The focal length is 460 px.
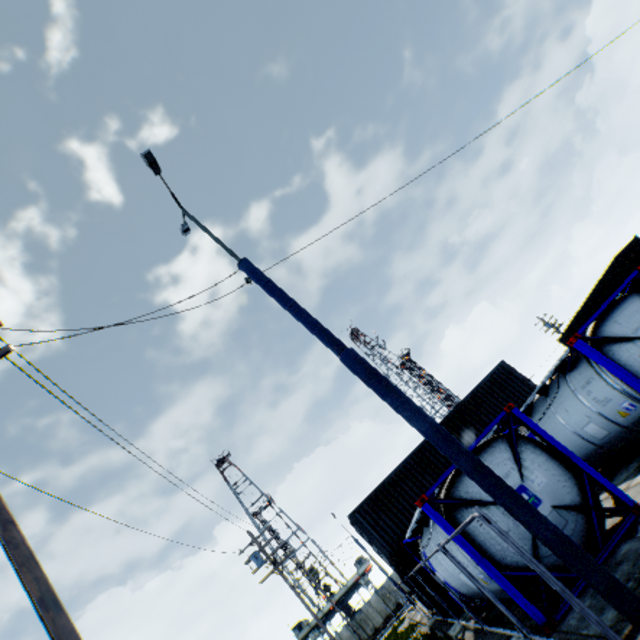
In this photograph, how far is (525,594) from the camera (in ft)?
25.9

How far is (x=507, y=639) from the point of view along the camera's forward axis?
349 inches

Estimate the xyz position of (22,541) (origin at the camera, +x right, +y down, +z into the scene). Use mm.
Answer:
(-3556, 2682, 5503)

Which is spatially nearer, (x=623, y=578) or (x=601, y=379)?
(x=623, y=578)

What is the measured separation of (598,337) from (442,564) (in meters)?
6.68

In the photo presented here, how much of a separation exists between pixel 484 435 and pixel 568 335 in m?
37.4

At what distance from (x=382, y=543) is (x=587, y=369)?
14617 mm

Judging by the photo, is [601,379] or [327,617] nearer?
[601,379]

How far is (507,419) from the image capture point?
942 centimetres

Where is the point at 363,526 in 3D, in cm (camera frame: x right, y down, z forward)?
(217, 1014, 2163)

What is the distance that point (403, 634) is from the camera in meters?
25.3

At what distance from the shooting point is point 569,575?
25.3ft

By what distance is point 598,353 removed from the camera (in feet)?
32.7

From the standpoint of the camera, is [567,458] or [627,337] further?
[627,337]

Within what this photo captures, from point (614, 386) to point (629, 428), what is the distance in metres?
1.56

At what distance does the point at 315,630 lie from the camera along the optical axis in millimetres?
57564

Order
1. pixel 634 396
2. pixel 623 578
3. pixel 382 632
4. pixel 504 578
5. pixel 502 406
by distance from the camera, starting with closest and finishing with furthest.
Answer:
pixel 623 578 → pixel 504 578 → pixel 634 396 → pixel 502 406 → pixel 382 632

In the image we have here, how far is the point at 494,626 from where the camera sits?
34.4ft

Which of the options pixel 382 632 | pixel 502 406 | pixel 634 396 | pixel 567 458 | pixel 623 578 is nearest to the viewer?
pixel 623 578

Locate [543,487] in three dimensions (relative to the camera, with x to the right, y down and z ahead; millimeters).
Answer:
(4383, 3294, 8561)

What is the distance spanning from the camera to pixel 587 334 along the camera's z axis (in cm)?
1071

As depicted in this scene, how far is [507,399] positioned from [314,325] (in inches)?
796

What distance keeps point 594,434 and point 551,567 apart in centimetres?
508
